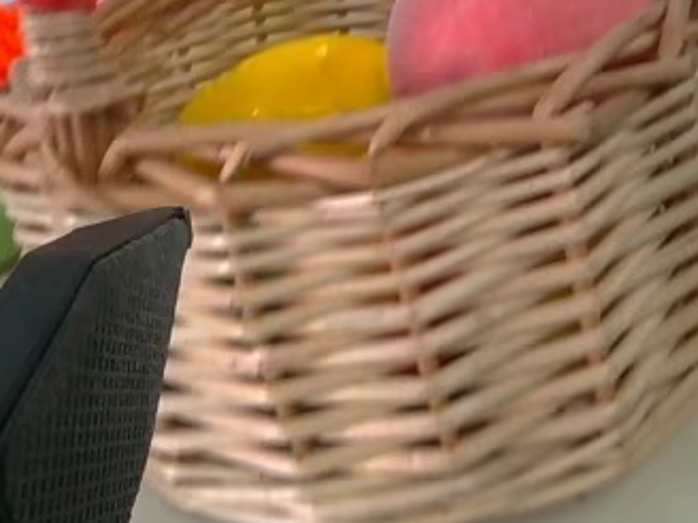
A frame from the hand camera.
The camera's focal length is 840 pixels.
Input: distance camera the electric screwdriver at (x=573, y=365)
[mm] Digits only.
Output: Not in view.
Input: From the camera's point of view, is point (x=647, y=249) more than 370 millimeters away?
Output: No.
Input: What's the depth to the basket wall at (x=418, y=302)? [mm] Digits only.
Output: 167
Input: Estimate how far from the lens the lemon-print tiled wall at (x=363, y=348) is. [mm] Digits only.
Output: Not in this picture.
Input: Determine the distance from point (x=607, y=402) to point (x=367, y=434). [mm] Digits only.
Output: 55
